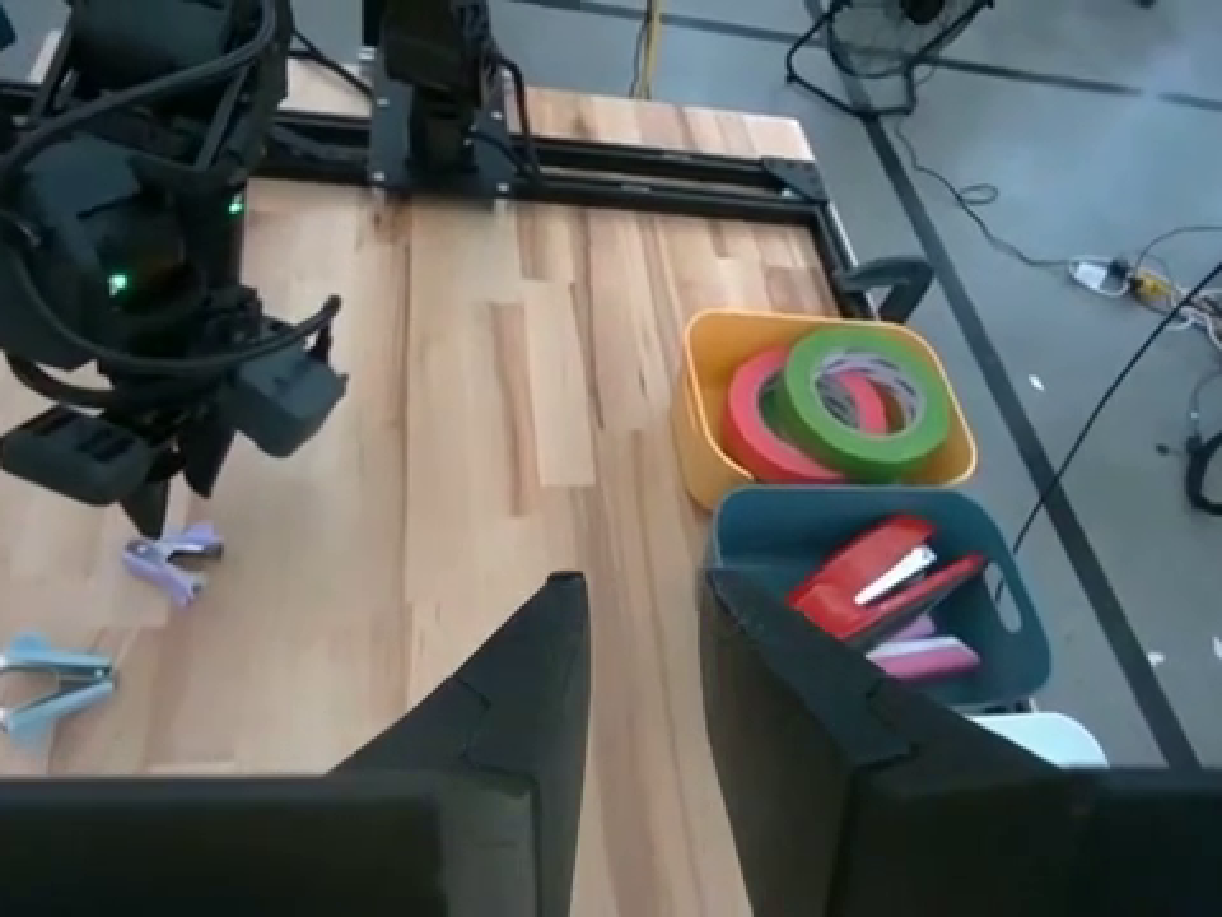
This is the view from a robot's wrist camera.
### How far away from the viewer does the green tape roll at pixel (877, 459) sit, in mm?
554mm

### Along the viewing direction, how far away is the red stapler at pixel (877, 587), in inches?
20.1in

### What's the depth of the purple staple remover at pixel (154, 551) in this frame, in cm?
49.8cm

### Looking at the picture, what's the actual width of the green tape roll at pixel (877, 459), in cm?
11.9cm

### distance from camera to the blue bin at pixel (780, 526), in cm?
55.5cm

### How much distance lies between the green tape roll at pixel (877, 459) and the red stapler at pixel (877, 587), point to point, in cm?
9.2cm

